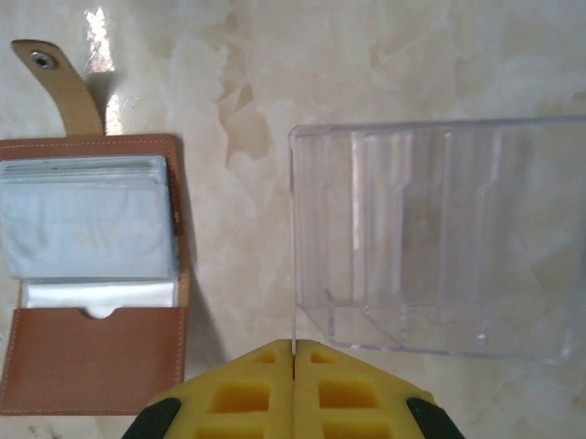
- sensor-to-spot at pixel (16, 411) distance: 20 centimeters
- the spot at pixel (450, 132) distance from viewpoint: 19 centimeters
- the credit cards seen at (96, 294) depth value: 21 centimeters
